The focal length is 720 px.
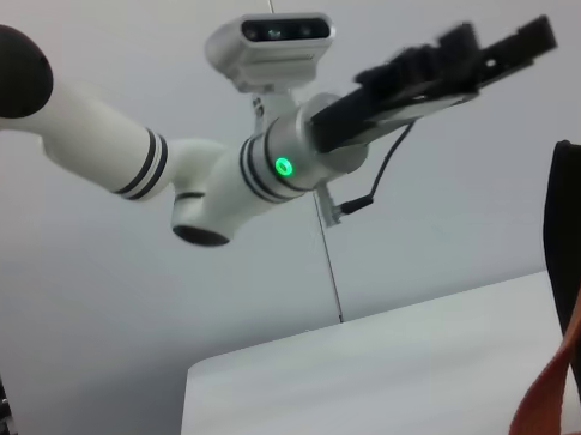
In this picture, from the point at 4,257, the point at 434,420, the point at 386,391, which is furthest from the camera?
the point at 4,257

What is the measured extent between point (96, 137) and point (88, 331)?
0.38 m

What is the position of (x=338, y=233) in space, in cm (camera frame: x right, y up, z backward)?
(5.8, -1.9, -87.5)

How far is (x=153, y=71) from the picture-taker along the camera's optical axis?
32.70 inches

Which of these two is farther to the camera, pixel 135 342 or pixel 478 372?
pixel 135 342

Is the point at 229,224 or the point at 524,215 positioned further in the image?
the point at 524,215

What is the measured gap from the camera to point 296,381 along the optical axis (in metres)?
0.70

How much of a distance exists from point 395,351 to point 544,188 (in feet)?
1.07

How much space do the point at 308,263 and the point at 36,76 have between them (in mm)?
455

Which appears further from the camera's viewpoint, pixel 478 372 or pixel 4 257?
pixel 4 257

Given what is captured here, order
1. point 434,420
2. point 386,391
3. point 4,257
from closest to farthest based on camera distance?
point 434,420, point 386,391, point 4,257

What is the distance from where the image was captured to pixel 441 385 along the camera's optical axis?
61.1 cm

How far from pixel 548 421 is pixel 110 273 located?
596 millimetres

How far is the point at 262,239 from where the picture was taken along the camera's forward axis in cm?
86.2

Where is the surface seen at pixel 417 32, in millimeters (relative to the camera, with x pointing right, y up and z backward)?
(150, 218, -860)

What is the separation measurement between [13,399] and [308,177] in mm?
517

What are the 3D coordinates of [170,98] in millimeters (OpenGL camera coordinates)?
(-136, 135, -836)

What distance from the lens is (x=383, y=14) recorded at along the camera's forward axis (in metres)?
0.85

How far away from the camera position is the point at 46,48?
81.5cm

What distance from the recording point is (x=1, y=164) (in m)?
0.82

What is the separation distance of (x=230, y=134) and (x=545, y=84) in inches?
15.34

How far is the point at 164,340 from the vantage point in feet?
2.81

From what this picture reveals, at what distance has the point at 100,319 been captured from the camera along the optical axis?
0.85 metres
